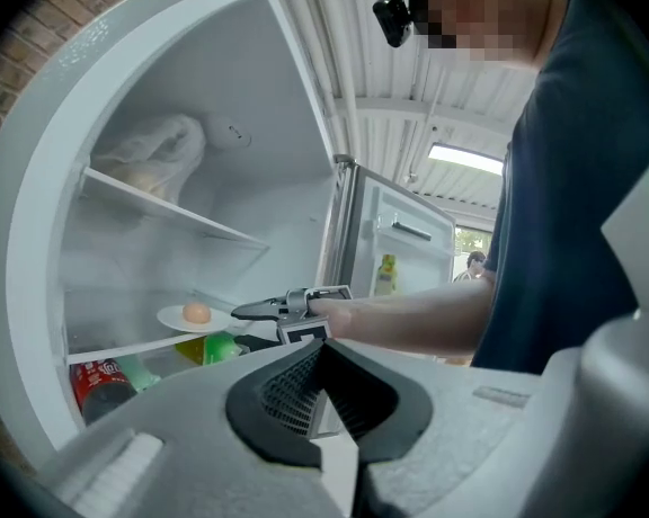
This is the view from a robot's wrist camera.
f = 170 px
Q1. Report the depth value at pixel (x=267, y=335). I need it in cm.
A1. Approx. 42.8 cm

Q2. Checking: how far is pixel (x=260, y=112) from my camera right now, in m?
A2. Approx. 0.241 m

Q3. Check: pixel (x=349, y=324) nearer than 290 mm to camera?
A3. Yes

